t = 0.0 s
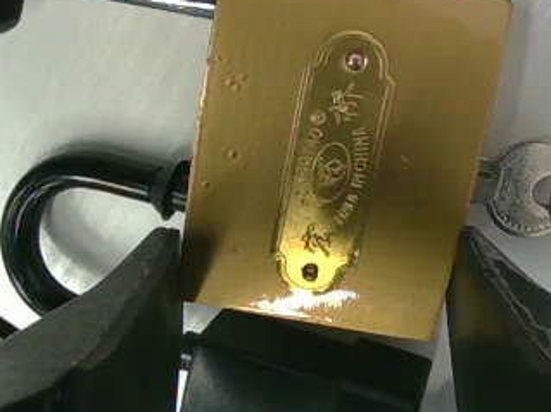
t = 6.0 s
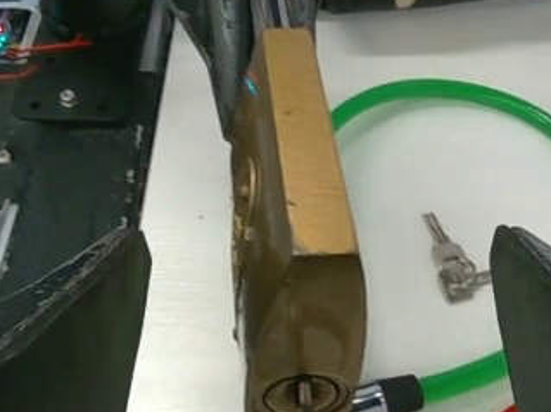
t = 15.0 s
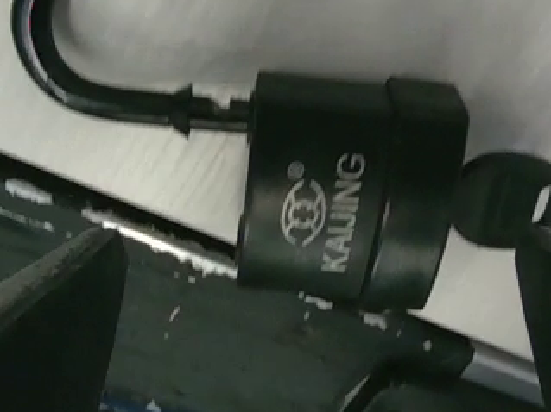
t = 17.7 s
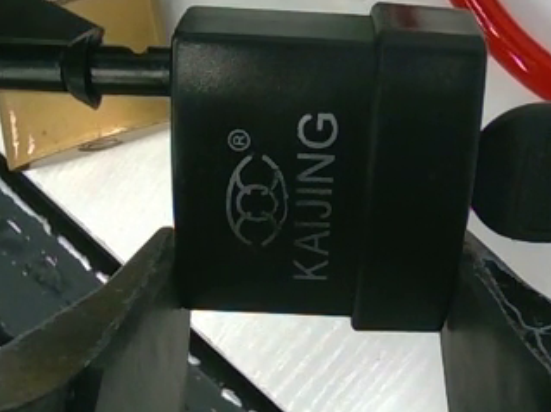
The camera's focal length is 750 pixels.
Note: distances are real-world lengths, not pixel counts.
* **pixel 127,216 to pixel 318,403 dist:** 9.3 centimetres
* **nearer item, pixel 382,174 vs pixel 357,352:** pixel 382,174
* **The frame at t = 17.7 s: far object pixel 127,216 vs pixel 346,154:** pixel 127,216
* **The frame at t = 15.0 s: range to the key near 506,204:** 17.8 centimetres
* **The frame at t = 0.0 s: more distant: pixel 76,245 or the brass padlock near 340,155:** pixel 76,245
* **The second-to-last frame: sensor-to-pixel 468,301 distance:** 22.1 centimetres
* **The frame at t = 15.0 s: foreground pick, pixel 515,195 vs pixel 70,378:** pixel 70,378
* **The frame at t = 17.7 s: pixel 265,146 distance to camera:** 11.5 centimetres
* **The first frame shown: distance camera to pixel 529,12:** 13.1 centimetres
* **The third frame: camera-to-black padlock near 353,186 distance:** 16.6 centimetres
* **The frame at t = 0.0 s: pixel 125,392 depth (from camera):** 9.9 centimetres
